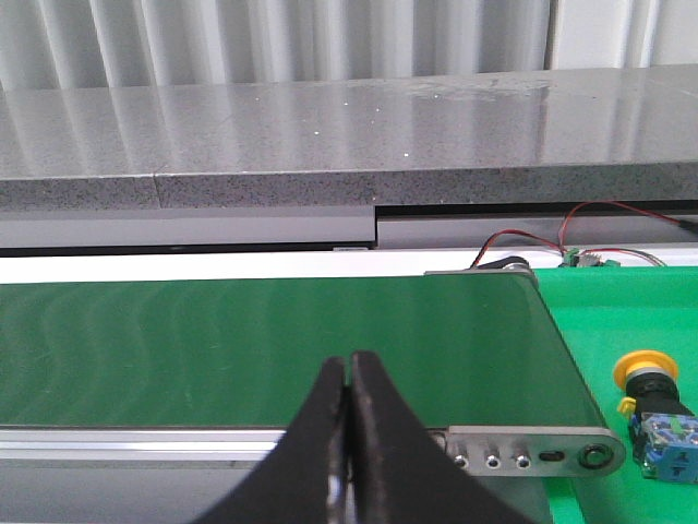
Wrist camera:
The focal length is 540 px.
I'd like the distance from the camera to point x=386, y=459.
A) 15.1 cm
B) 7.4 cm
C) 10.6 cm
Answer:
B
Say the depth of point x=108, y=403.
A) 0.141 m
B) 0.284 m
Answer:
B
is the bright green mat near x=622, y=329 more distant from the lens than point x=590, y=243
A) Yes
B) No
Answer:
B
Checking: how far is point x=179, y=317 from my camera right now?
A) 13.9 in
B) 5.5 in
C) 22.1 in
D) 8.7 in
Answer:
A
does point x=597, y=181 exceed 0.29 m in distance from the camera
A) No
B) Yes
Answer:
B
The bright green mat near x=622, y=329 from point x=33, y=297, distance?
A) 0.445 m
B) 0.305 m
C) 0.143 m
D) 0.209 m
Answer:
A
